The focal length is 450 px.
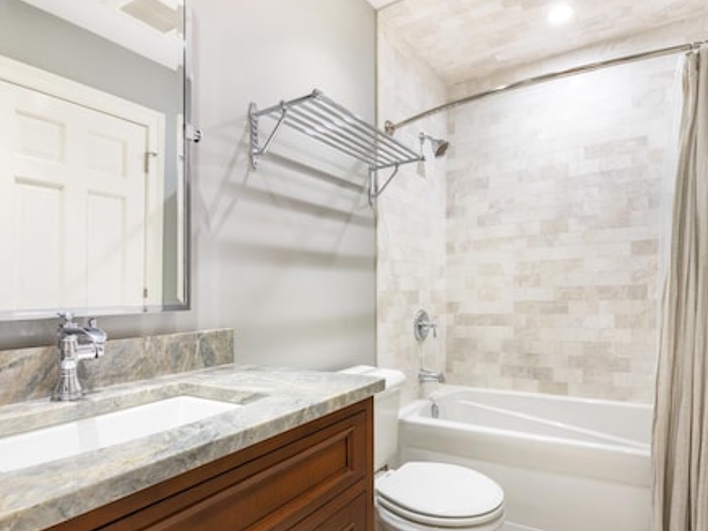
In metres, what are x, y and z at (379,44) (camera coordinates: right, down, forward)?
(0.13, -1.11, 2.36)

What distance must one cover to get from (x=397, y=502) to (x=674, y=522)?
3.21 ft

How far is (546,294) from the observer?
2608 millimetres

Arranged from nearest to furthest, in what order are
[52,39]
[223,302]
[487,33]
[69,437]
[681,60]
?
[69,437]
[52,39]
[223,302]
[681,60]
[487,33]

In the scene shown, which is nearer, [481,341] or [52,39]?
[52,39]

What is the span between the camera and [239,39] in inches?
61.0

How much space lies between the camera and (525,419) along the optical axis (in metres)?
2.48

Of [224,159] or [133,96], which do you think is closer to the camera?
[133,96]

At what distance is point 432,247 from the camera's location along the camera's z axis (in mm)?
2828

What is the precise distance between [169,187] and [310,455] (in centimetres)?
84

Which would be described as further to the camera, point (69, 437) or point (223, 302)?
point (223, 302)

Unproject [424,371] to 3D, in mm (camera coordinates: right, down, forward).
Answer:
(419, 632, 2603)

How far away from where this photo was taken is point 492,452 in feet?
6.37

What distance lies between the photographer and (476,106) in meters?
2.94

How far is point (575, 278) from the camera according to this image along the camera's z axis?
8.31 ft

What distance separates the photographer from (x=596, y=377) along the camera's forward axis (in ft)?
7.94

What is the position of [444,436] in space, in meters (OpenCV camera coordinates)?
(0.43, 0.81, 2.05)

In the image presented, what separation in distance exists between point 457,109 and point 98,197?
2455mm

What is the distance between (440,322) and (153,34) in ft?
7.21

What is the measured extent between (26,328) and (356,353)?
1.33 meters

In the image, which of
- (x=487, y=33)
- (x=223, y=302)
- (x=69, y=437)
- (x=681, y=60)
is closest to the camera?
(x=69, y=437)

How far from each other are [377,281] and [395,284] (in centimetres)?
20

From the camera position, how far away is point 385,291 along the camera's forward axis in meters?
2.31
